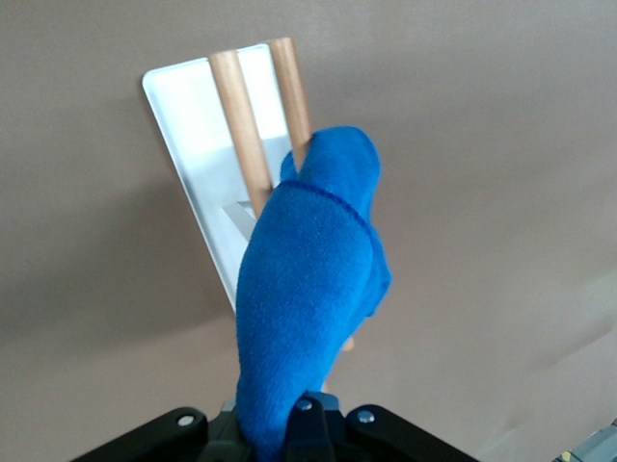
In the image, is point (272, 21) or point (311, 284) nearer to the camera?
point (311, 284)

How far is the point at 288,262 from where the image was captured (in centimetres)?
13.6

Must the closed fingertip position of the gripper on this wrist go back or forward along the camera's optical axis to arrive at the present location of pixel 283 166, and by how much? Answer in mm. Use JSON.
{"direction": "forward", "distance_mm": 75}

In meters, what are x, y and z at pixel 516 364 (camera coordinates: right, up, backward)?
(0.349, -0.221, -0.632)

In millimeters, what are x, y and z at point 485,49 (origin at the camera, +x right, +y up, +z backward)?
(185, 197, -393)

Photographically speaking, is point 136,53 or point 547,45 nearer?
point 136,53

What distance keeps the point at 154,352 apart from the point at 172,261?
93mm

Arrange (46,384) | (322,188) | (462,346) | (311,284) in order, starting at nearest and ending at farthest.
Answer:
(311,284), (322,188), (46,384), (462,346)

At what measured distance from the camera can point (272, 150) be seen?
1.088 ft

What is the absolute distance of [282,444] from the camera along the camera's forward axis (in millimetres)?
96

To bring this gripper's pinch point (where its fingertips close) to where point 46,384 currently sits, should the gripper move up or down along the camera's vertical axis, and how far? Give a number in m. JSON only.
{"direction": "down", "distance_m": 0.065}

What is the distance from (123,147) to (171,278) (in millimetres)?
118

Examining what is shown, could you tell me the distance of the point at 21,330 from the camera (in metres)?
0.295

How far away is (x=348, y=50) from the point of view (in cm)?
33.2

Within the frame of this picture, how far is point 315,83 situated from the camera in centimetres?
32.9

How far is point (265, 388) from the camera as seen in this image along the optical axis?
0.355 feet

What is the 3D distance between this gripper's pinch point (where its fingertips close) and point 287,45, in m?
0.171

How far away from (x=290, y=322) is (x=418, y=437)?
4.9cm

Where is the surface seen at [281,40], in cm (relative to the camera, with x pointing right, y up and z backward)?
(-1.6, 10.6, -20.2)

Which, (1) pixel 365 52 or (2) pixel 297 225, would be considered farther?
(1) pixel 365 52

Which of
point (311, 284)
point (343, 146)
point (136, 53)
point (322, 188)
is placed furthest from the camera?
point (136, 53)

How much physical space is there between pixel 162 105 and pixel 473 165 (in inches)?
13.55

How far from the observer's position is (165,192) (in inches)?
12.05

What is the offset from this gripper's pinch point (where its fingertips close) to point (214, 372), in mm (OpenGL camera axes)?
(-89, -79, -219)

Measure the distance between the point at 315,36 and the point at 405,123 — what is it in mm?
126

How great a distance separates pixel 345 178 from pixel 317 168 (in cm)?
1.4

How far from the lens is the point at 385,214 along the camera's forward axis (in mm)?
408
